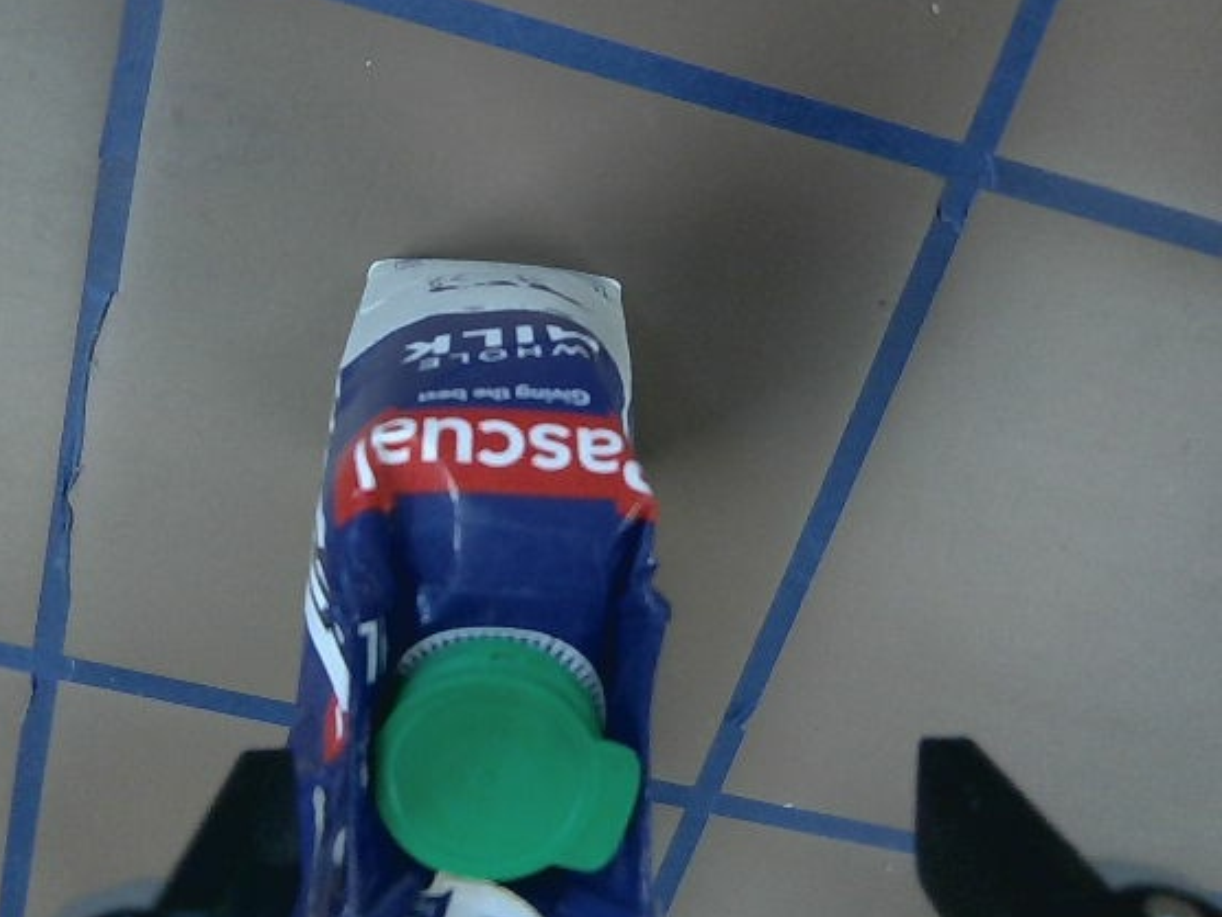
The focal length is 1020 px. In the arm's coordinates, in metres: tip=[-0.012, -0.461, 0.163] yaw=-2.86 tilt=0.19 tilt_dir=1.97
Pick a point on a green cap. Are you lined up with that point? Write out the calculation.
Green cap: at (490, 775)
Where the gripper would land: (599, 764)
Error right in the image ~ -0.017 m
Error up in the image ~ 0.016 m
Image right, in the arm's axes = (cos(yaw), sin(yaw)) = (cos(-2.86), sin(-2.86)) = (-0.961, -0.278)
Image up, in the arm's axes = (-sin(yaw), cos(yaw)) = (0.278, -0.961)
Move = error right * image right + error up * image up = -0.017 * (-0.961, -0.278) + 0.016 * (0.278, -0.961) = (0.021, -0.011) m
New position = tip + move = (-0.012, -0.461) + (0.021, -0.011) = (0.009, -0.472) m
Distance to move = sqrt(0.021**2 + (-0.011)**2) = 0.024 m
Lined up (within 0.02 m)? 0.024 >= 0.02, so no
